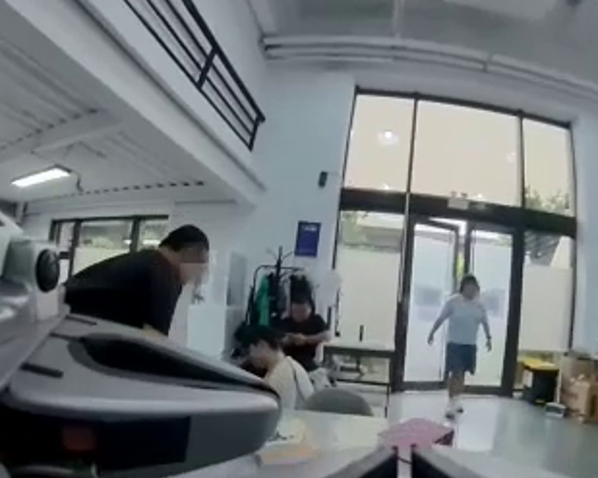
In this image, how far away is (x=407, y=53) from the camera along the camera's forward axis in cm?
369.5

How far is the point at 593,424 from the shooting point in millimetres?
1605

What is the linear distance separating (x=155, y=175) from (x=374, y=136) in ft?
9.778

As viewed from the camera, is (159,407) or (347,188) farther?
(347,188)

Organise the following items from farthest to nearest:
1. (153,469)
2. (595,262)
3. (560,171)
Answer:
(560,171), (595,262), (153,469)

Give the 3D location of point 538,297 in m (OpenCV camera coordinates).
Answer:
(3.169, 0.683, 2.968)

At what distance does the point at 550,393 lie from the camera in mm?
2398

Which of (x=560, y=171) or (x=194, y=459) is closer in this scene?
(x=194, y=459)

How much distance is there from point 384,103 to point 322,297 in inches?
118.69

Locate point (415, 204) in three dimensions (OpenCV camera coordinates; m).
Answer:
(1.523, -0.514, 3.765)

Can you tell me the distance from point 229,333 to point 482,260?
3403 millimetres

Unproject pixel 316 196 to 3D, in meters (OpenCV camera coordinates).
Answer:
(0.212, -0.552, 3.898)

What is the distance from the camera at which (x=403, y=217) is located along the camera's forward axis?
3.787 metres

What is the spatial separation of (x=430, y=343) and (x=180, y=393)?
3886mm

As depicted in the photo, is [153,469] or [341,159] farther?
[341,159]

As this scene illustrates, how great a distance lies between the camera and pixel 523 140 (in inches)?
138.86

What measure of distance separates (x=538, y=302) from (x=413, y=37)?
13.700ft

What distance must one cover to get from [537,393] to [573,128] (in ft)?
13.590

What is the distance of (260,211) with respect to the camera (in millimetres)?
4071

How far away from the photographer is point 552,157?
10.917ft

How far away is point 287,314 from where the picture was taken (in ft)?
10.546

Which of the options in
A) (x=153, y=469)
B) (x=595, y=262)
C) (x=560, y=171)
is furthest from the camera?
(x=560, y=171)

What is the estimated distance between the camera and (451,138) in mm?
3849
